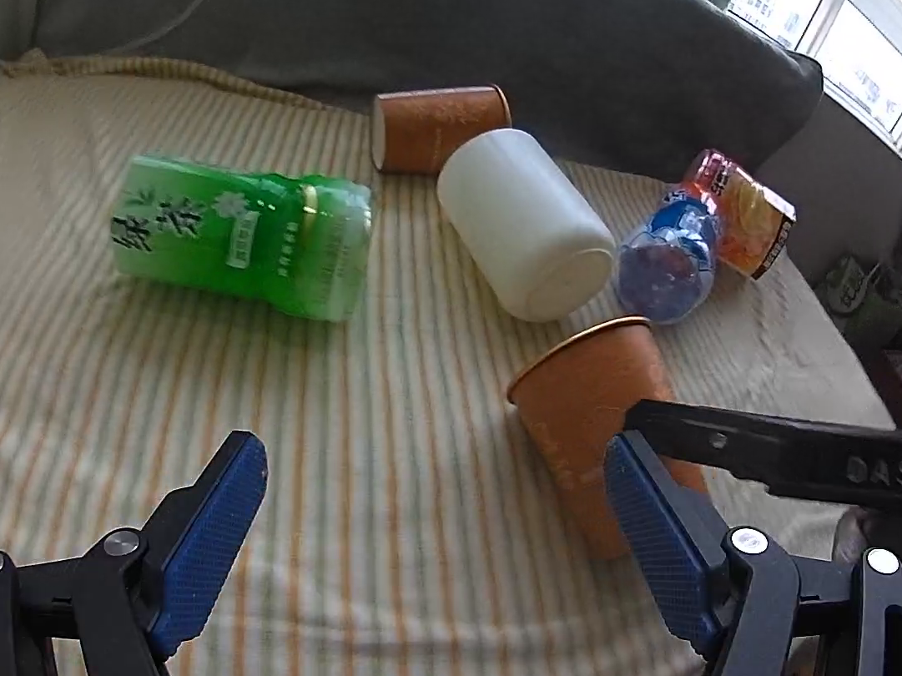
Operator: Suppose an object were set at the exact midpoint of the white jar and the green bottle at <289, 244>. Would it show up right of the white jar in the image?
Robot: no
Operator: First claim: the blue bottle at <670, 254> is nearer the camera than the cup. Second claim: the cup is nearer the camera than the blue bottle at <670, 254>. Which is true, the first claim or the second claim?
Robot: the second claim
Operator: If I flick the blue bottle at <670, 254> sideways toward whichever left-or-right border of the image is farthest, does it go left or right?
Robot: left
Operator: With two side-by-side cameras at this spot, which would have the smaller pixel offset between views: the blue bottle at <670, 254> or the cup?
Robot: the blue bottle
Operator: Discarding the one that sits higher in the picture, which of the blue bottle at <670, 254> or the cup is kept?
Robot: the cup
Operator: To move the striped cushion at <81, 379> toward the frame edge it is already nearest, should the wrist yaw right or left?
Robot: right
